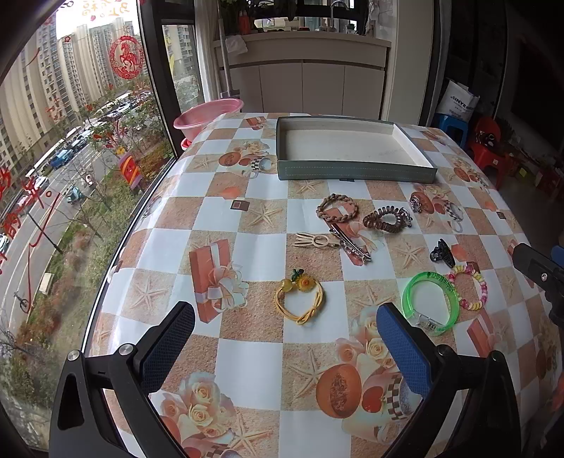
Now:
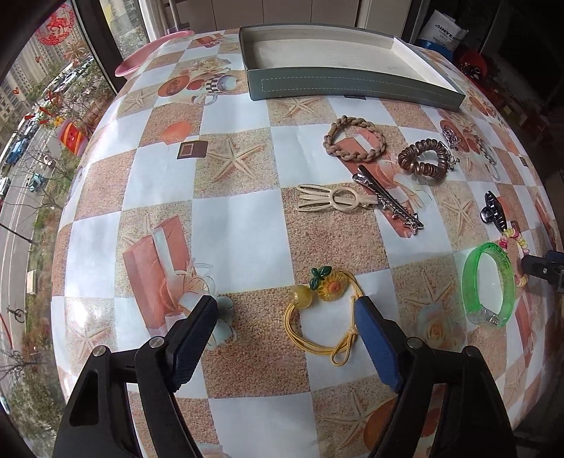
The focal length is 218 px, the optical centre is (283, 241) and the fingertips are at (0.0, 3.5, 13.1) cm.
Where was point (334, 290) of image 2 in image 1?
[305, 284]
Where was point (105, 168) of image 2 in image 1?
[181, 203]
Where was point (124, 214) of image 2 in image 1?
[193, 232]
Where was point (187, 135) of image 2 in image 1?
[237, 196]
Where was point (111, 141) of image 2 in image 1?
[185, 187]
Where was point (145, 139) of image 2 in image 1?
[210, 192]
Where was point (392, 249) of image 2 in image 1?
[347, 271]
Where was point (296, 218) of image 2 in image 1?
[292, 249]
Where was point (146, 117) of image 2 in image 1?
[210, 177]
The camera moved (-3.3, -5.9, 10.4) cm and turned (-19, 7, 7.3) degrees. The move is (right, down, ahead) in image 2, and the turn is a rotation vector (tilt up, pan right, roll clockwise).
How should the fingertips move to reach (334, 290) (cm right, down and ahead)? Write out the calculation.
Match in image 1: (305, 284)
Lens distortion: small
Without the rotation = (305, 284) rotated by (19, -7, -7.3) degrees = (279, 210)
Disparity in y = 210 - 290 = -80 px
Pixels from centre = 210 - 241 = -31 px
Depth = (focal length · move down - pixels from centre · move ahead) / disparity = (218 · (-5.9) - (-31) · 10.4) / (-80) = (-1286.2 - (-322.4)) / (-80) = -963.8 / (-80) = 12.0 cm
Right of the camera = (x - centre x) · depth / focal length = (334 - 283) · 12.0 / 218 = 2.8 cm
Down from the camera = (y - centre y) · depth / focal length = (290 - 241) · 12.0 / 218 = 2.7 cm
From the fingertips = (right, down, depth) - fingertips = (2.8, 2.7, 12.0) - (0.0, 3.5, 13.1) = (2.8, -0.8, -1.1) cm
Is that point where the fingertips would close? maybe
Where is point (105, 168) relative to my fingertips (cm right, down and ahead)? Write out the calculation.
Match in image 1: (181, 203)
Lens distortion: too large to triangulate
Depth by eye ≈ 14.9 cm
Right of the camera ≈ -17.1 cm
Down from the camera ≈ -7.0 cm
From the fingertips = (right, down, depth) - fingertips = (-17.1, -7.0, 14.9) - (0.0, 3.5, 13.1) = (-17.1, -10.5, 1.8) cm
Is that point where the fingertips would close? no
